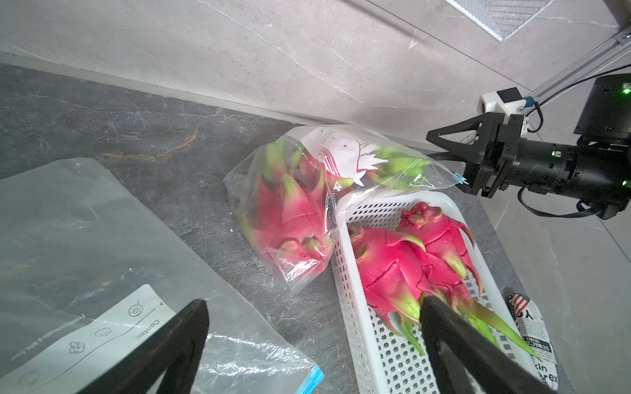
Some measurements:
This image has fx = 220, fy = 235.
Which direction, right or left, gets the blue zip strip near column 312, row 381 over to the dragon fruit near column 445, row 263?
right
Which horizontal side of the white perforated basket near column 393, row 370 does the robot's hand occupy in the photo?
left
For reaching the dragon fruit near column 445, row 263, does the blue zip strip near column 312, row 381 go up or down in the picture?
up
